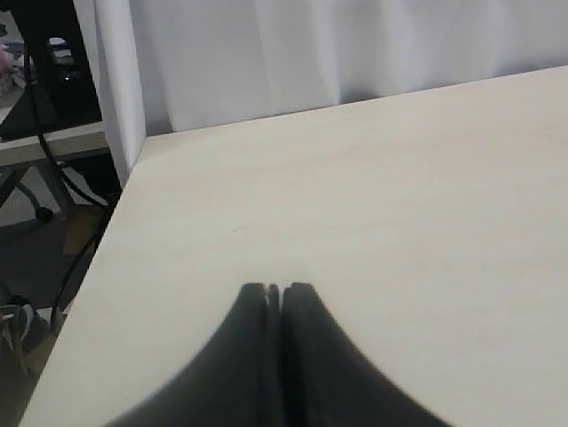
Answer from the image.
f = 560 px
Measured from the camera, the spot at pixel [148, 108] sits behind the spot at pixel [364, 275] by 257 millimetres.
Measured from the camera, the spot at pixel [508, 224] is 425 millimetres away.
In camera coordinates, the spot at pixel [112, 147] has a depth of 677 millimetres.
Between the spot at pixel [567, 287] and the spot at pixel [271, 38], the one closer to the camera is the spot at pixel [567, 287].
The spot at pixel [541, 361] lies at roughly 324 millimetres from the camera.
